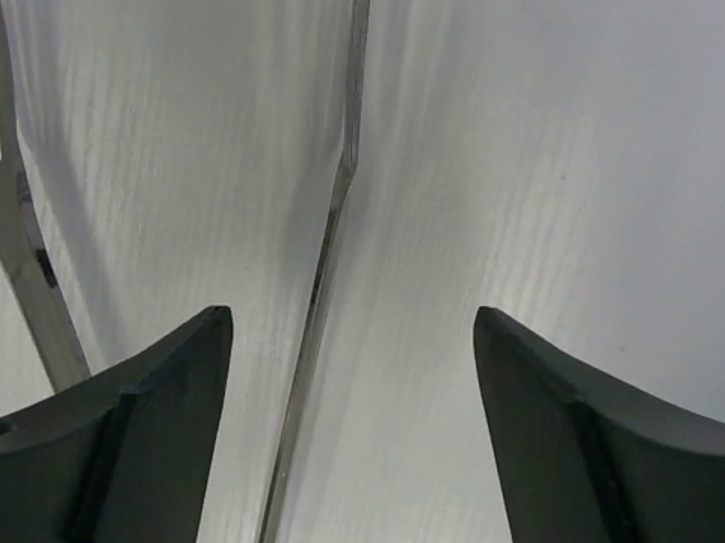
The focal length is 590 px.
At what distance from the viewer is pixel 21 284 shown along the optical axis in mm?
184

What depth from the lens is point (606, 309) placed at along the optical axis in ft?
0.69

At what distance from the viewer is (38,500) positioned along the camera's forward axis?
0.209ft

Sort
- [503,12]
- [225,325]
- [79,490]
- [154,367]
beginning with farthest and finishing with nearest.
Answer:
[503,12], [225,325], [154,367], [79,490]

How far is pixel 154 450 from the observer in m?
0.10

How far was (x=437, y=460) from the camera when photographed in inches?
8.82

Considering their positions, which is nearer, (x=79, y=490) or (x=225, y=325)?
(x=79, y=490)

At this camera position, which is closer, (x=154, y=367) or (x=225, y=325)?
(x=154, y=367)

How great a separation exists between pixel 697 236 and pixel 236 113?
6.34 inches

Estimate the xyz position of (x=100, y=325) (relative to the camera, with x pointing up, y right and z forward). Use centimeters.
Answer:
(-1.7, -8.5, 19.1)

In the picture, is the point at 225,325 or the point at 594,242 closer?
the point at 225,325

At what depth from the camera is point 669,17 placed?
0.18 metres

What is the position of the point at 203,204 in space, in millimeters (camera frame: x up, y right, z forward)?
(21, -49, 182)

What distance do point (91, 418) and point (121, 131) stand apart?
116mm

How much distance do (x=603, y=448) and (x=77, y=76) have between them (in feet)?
0.54

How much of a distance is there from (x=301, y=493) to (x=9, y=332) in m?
0.12

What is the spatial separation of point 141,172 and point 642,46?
0.525 ft

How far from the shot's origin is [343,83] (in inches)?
6.88

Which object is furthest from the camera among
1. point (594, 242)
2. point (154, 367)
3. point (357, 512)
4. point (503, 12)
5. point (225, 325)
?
point (357, 512)

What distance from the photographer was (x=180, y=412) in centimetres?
11.2

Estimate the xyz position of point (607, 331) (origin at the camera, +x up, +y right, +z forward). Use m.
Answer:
(-0.021, 0.088, 0.214)

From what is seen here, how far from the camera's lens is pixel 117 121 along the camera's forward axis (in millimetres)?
171

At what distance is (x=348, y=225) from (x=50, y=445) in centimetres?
13.1
